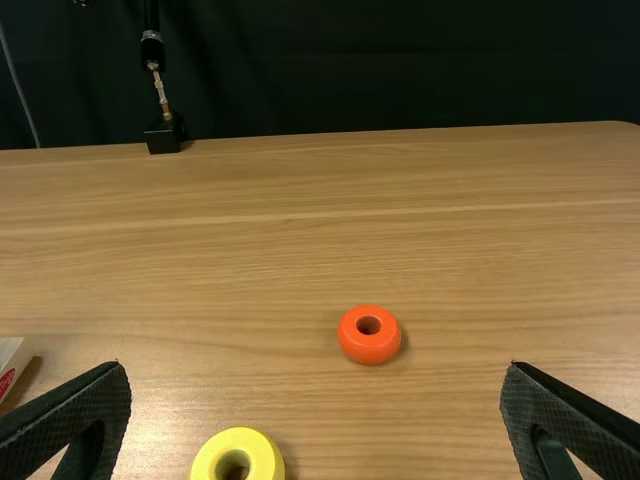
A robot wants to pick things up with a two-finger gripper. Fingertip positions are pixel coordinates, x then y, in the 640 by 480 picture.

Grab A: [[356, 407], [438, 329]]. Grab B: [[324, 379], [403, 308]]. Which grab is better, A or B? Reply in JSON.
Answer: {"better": "B", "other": "slips"}

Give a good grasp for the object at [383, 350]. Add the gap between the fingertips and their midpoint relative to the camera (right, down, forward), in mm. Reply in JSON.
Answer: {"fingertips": [[323, 338], [415, 346]], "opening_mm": 64, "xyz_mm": [39, 71, 273]}

